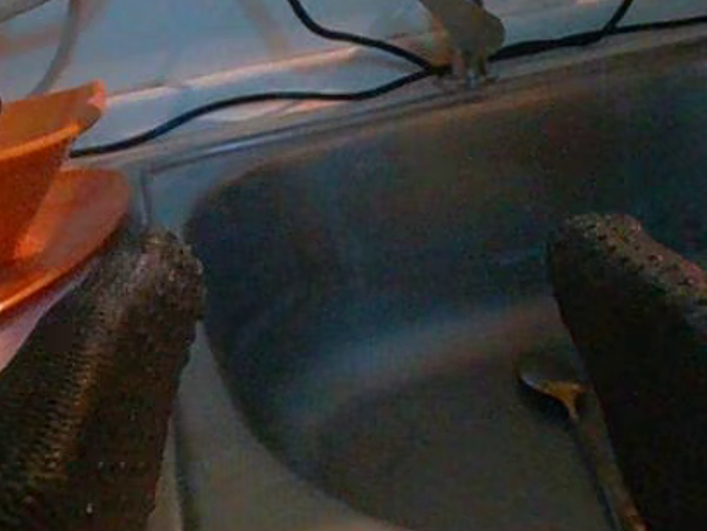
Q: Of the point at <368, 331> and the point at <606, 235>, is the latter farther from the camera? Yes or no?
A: No.
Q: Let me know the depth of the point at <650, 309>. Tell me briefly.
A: Depth: 8.1 cm.
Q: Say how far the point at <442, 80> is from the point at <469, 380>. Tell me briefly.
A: About 21.1 cm, straight-line.
